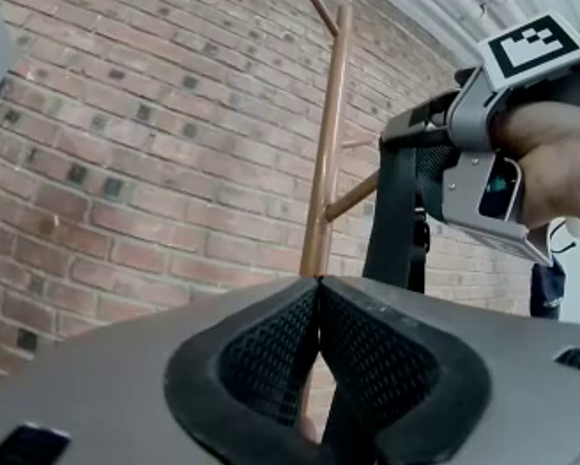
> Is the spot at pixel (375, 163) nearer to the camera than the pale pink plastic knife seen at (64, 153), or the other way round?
No pale pink plastic knife visible
> Distance of the coat rack seen at (329, 122) from camera < 10 centimeters?
Nope
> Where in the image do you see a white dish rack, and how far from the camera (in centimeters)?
White dish rack not found
> Let me know the depth of the spot at pixel (554, 75). (in centimeters)
8.9
> The spot at pixel (289, 175) from the spot at pixel (324, 320), distance (centimeters)?
58.9
